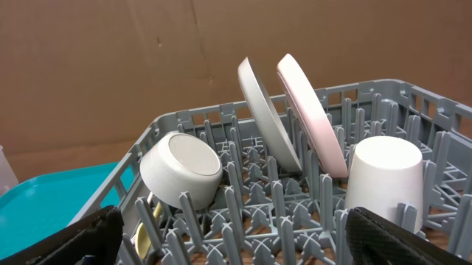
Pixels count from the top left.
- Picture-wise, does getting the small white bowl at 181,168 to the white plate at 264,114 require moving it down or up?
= up
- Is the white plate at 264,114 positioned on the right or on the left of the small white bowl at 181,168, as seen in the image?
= right
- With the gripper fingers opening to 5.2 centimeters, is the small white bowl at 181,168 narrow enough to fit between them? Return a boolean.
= False
